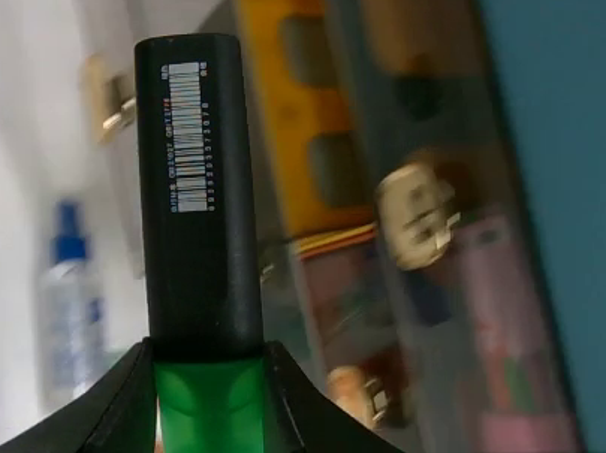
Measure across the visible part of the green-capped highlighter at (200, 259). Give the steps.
Actual span ≈ 2.5 cm
Opposite edges: (146, 263), (256, 255)
Span in pixels = √((256 − 146)² + (263 − 255)²) = 110 px
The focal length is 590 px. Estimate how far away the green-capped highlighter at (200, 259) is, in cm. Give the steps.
Depth = focal length × actual span ÷ span in pixels = 590 × 2.5 ÷ 110 = 13.4 cm
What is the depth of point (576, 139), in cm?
22.3
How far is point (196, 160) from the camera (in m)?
0.129
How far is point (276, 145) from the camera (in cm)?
33.8
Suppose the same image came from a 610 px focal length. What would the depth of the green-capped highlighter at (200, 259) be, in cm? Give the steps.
Depth = focal length × actual span ÷ span in pixels = 610 × 2.5 ÷ 110 = 13.9 cm
